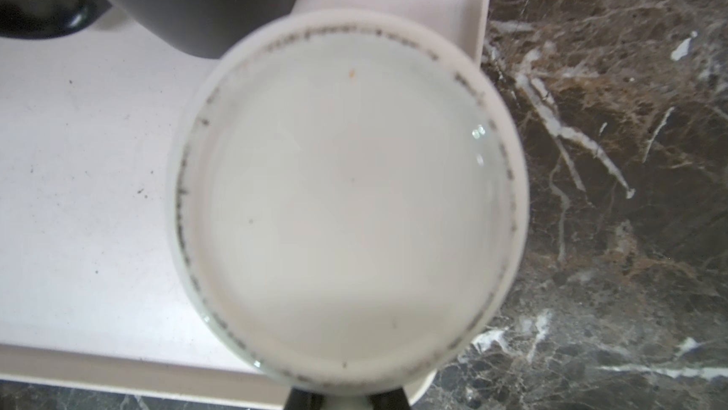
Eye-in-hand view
On which side should I place a label so it sits over the handle at 53,14, right or left? Left
Sharing only one half of the picture, left or right, which half would mostly show the handle at 53,14? Left
